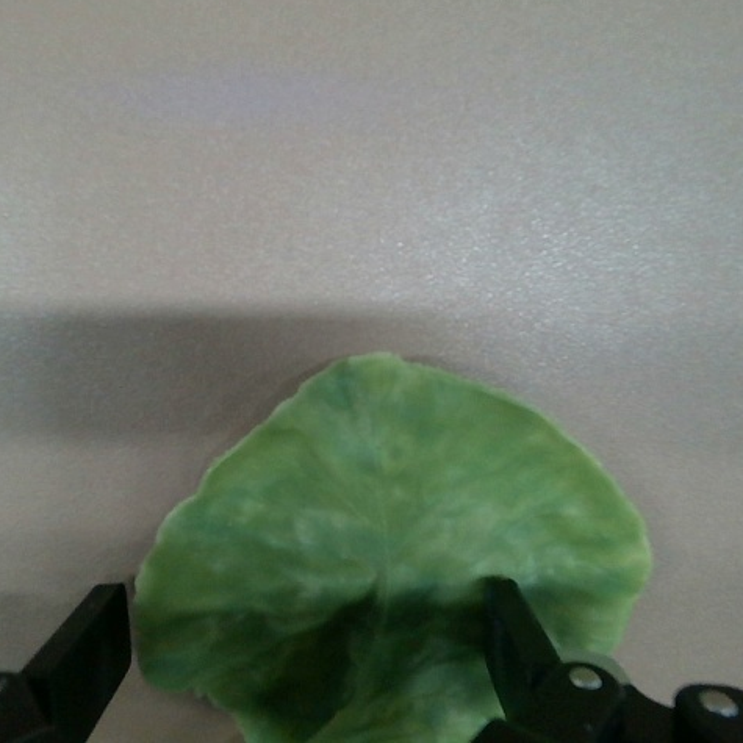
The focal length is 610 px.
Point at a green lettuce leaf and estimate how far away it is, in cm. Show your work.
Location: (390, 526)
Opposite edges: (233, 715), (557, 430)
Apparent size = √((557 - 233)² + (715 - 430)²) = 432 px
Physical size ≈ 9.6 cm
Distance from the camera = focal length · physical size / apparent size = 610 · 9.6 / 432 = 13.6 cm
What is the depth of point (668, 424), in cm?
13.9
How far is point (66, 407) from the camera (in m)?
0.14
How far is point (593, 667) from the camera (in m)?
0.11
